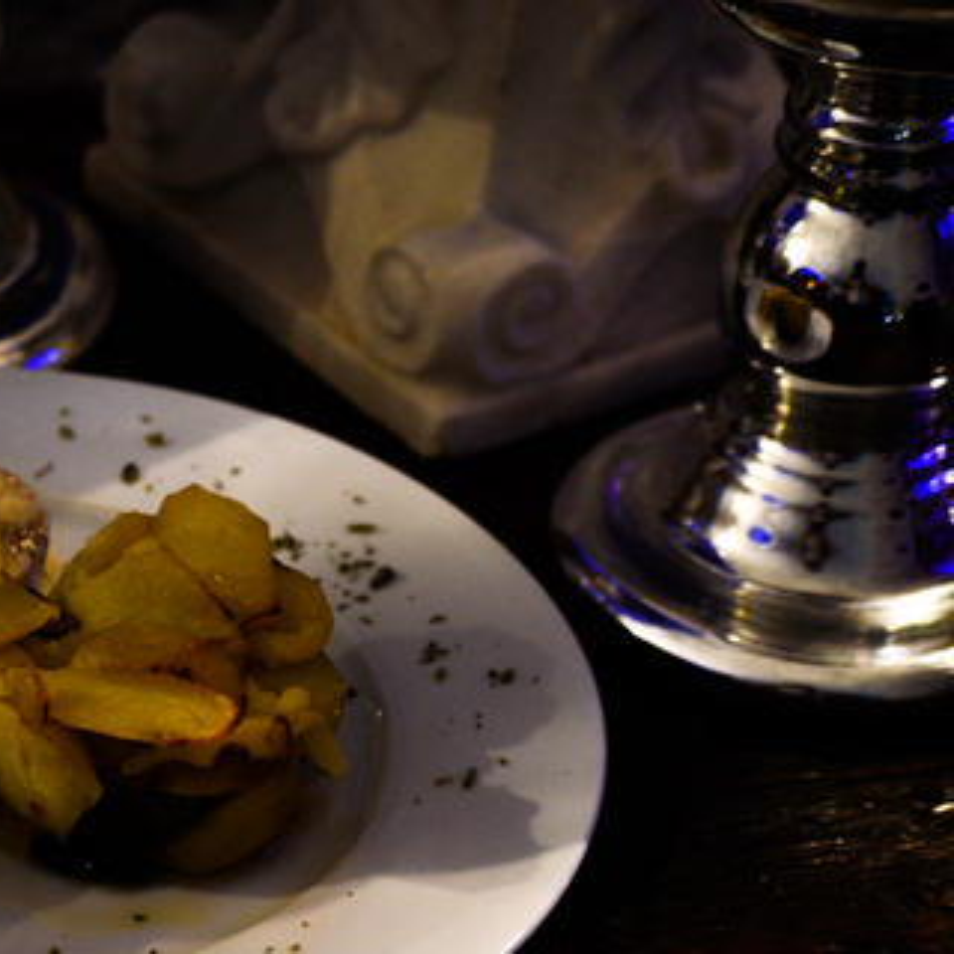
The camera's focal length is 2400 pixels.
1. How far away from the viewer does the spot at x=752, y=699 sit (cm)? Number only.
69.6
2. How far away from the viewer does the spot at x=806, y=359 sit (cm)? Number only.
69.4
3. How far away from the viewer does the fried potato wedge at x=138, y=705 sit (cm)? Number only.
58.8
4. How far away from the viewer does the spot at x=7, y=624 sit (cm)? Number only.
61.1
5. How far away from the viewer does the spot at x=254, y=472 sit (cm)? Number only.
73.7
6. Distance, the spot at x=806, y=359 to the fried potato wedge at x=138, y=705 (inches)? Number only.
9.2
